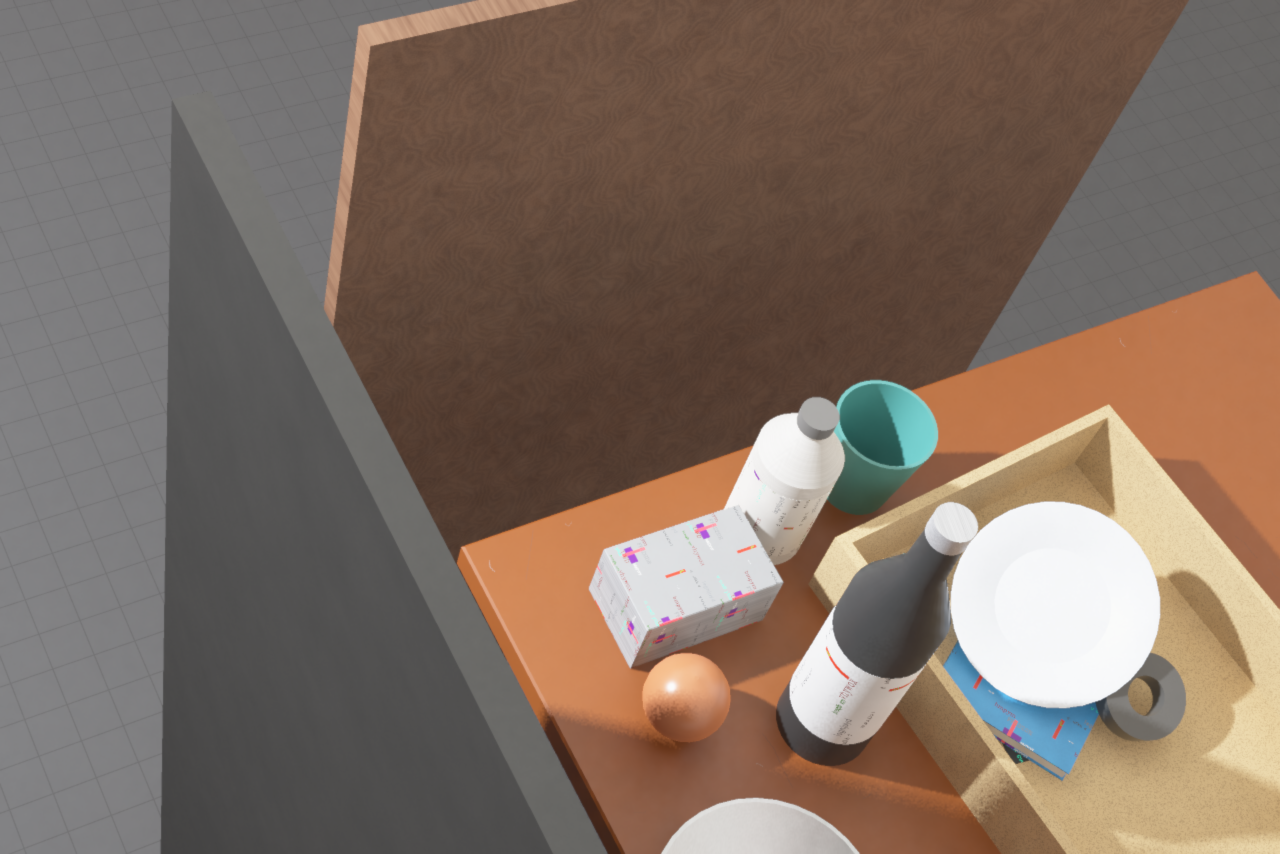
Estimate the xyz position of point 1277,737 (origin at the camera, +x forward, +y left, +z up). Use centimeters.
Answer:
(155.9, -52.0, -25.3)

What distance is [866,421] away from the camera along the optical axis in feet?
5.237

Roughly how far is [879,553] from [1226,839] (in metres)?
0.349

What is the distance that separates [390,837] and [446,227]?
679mm

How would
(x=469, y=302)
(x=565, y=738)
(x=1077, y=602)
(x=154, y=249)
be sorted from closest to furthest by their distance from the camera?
(x=565, y=738) → (x=1077, y=602) → (x=469, y=302) → (x=154, y=249)

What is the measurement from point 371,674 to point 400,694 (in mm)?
40

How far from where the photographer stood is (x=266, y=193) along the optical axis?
2.457 meters

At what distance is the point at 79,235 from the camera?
2.359 meters

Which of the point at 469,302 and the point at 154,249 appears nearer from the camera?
the point at 469,302

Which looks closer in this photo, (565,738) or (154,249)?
(565,738)

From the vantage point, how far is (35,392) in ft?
7.291

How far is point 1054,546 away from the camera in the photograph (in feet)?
5.039

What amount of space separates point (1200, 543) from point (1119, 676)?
0.494 feet

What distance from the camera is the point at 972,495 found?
157.5 cm

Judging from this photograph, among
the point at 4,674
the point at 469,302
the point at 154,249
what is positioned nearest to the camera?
the point at 469,302

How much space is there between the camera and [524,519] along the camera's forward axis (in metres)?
2.088

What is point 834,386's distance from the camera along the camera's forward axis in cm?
219.9

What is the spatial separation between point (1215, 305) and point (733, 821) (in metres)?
0.756

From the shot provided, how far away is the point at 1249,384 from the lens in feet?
5.820

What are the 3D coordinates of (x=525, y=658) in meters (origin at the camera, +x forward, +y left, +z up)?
(1.459, 0.087, -0.177)

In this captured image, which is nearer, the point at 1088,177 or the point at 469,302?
the point at 469,302

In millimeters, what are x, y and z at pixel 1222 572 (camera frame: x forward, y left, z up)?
(1567, -477, -119)

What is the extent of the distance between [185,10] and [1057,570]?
5.207 ft
